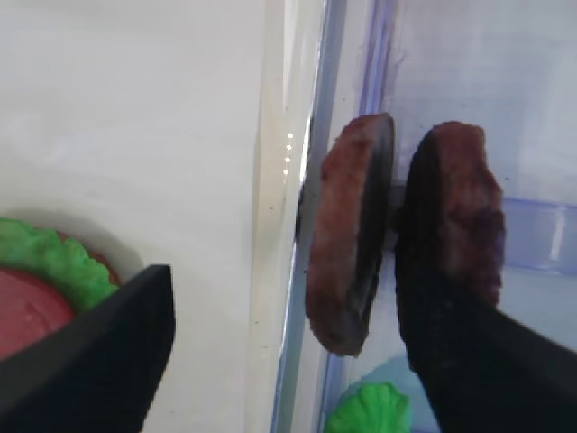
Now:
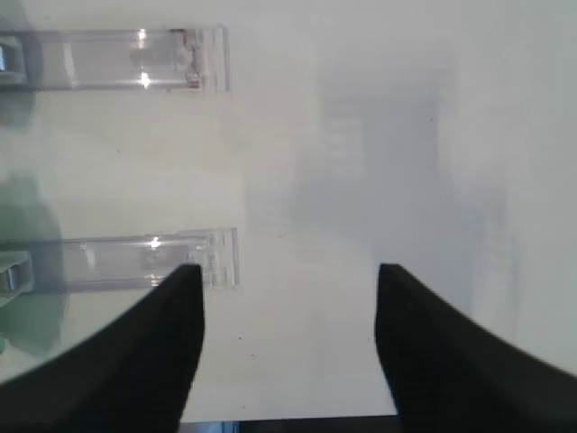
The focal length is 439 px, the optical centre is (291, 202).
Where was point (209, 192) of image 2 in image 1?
out of view
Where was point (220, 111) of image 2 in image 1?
out of view
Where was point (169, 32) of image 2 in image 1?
out of view
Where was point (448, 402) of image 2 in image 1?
on the gripper
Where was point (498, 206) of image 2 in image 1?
out of view
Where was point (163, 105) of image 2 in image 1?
out of view
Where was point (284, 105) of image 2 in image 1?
out of view
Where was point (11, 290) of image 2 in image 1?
out of view
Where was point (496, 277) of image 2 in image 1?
out of view
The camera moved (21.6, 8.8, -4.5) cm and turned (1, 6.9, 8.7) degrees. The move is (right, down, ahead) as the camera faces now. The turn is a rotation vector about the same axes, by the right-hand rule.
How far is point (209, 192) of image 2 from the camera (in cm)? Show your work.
Match in image 1: out of view, so can't triangulate
Estimated depth ≈ 28.2 cm
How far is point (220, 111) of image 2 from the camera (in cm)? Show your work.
Match in image 1: out of view, so can't triangulate
Estimated depth ≈ 27.4 cm
